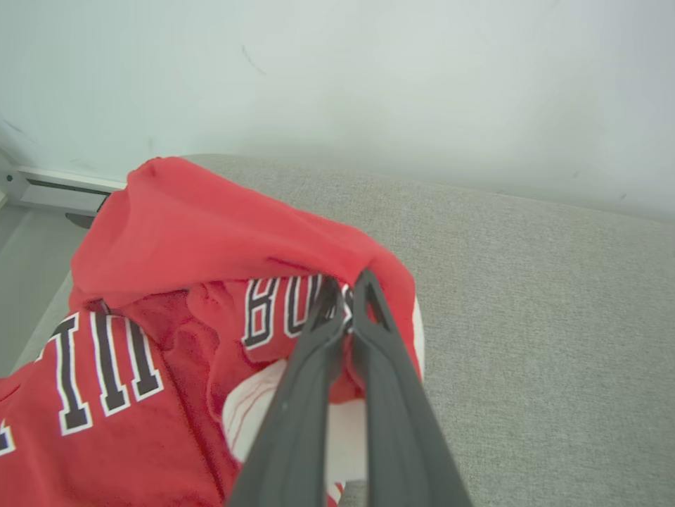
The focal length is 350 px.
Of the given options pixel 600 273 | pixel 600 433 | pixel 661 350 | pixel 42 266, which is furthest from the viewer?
pixel 42 266

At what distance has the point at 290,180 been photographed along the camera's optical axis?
0.320 metres

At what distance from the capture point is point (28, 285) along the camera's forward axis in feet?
1.969

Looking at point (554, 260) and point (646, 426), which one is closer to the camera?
point (646, 426)

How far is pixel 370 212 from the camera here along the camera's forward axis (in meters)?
0.298

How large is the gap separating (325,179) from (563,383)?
0.794ft

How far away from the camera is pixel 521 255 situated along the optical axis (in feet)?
0.912

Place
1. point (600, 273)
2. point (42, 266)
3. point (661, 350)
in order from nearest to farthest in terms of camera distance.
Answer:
point (661, 350) < point (600, 273) < point (42, 266)

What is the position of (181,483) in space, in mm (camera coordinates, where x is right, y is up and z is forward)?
(-69, -102, 154)

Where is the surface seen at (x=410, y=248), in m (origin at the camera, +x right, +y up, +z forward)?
(0.059, 0.004, 0.278)

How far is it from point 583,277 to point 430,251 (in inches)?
4.82

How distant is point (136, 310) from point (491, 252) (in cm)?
25.1

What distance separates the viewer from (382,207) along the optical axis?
11.89 inches

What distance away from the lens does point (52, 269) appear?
0.612 m

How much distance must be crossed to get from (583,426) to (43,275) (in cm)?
78.2

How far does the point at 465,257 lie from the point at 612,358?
0.392 feet

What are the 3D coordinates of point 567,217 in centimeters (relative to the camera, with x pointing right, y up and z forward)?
(20.8, 3.3, 30.7)

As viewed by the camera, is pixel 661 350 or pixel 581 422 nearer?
pixel 581 422

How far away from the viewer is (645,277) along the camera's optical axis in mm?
272

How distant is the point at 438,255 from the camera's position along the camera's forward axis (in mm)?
275

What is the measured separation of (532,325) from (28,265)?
788mm

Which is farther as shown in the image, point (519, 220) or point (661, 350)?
point (519, 220)

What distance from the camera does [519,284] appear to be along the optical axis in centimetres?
26.3
